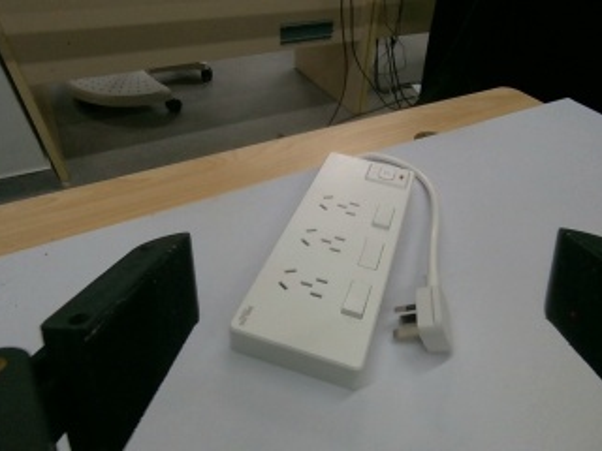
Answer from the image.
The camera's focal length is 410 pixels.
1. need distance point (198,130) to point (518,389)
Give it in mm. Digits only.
1633
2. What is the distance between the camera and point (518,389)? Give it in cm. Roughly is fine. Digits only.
25
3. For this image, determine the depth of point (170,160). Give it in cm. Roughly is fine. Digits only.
154
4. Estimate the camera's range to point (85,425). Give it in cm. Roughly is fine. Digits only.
7
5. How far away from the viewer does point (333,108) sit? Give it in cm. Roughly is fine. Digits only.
189
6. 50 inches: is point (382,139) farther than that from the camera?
no
